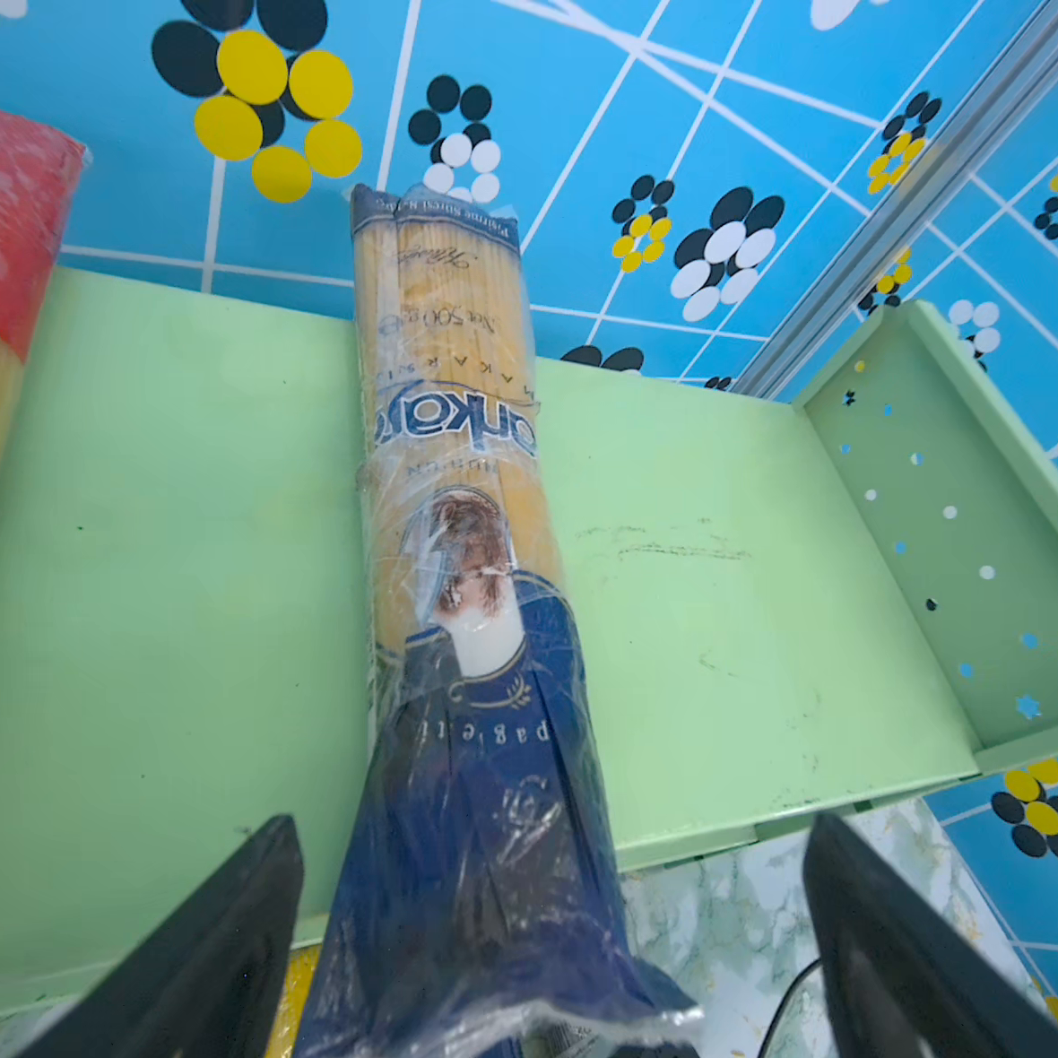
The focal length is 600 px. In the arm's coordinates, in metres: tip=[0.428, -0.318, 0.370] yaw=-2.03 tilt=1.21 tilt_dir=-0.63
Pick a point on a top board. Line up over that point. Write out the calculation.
Top board: at (192, 578)
Where the gripper would land: (463, 892)
Offset right in the picture ≈ -0.074 m
Offset up in the picture ≈ 0.071 m
Picture right, in the arm's axes = (cos(yaw), sin(yaw)) = (cos(-2.03), sin(-2.03)) = (-0.443, -0.896)
Picture up, in the arm's axes = (-sin(yaw), cos(yaw)) = (0.896, -0.443)
Move = offset right × picture right + offset up × picture up = -0.074 × (-0.443, -0.896) + 0.071 × (0.896, -0.443) = (0.096, 0.035) m
New position = tip + move = (0.428, -0.318) + (0.096, 0.035) = (0.524, -0.283) m
Length of the move = √(0.096² + 0.035²) = 0.102 m
Lined up already (within 0.02 m)? 0.102 ≥ 0.02, so no
